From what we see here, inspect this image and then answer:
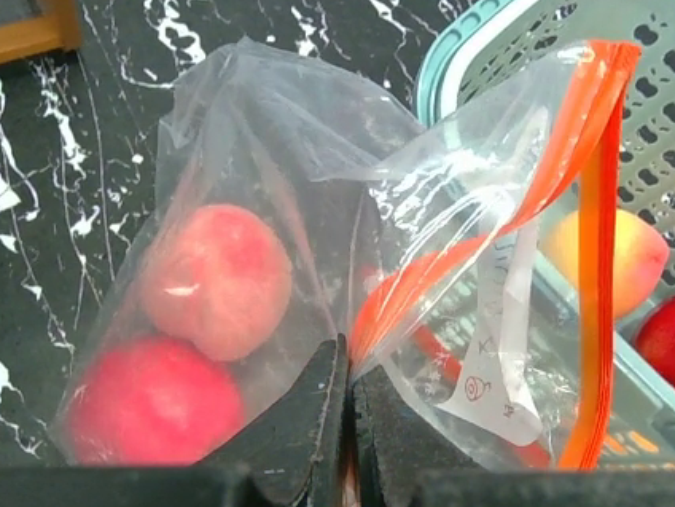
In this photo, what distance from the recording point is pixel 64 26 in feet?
1.271

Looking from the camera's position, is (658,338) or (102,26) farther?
(102,26)

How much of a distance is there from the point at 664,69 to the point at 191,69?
0.294 m

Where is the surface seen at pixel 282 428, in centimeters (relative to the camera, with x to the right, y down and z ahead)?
(-0.8, 2.7, 9.4)

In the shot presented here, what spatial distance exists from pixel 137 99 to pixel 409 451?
38.3cm

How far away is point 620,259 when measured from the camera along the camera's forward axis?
36.1 cm

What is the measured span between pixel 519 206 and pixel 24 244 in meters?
0.320

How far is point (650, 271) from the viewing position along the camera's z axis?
1.205ft

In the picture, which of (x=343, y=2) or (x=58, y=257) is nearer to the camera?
(x=58, y=257)

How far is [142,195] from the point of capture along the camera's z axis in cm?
39.4

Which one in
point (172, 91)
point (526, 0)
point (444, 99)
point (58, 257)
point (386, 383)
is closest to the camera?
point (386, 383)

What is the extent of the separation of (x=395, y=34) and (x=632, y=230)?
23.6 centimetres

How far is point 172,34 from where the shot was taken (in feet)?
1.449

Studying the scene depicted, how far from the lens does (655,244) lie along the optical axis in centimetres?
36.9

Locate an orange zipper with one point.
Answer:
[583, 212]

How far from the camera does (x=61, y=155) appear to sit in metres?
0.391

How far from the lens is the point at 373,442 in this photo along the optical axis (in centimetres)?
8.8

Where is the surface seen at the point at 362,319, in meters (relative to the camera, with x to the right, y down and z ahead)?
(0.005, 0.014, 0.133)
